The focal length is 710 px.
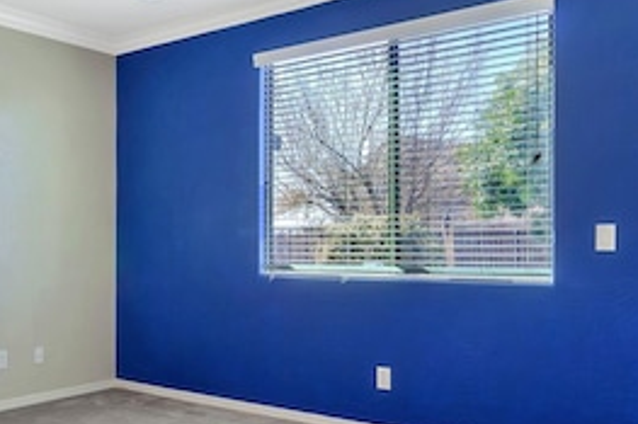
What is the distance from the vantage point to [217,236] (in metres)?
5.07

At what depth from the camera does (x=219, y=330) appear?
5.01 meters

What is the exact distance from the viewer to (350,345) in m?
4.51

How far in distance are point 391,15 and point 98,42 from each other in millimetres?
2310

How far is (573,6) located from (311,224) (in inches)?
73.2

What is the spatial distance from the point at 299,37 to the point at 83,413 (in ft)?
9.44

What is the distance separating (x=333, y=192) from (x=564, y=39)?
1.49 metres

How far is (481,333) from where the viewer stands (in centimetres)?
413

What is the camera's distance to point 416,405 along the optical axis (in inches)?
169

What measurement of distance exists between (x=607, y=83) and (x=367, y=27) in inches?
53.9

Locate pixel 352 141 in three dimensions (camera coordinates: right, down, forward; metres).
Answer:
(0.17, -0.43, 4.60)

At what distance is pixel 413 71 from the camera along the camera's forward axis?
443 centimetres

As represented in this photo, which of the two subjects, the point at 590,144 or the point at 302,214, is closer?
the point at 590,144

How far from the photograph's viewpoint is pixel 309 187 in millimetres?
4775

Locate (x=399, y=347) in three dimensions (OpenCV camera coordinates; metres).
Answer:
(0.44, 0.81, 4.36)

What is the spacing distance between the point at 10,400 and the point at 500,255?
10.8ft

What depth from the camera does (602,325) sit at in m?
3.84

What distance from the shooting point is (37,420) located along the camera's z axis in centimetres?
427

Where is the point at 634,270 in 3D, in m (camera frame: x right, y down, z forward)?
(1.45, 0.30, 3.80)

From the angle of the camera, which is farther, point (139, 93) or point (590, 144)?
point (139, 93)
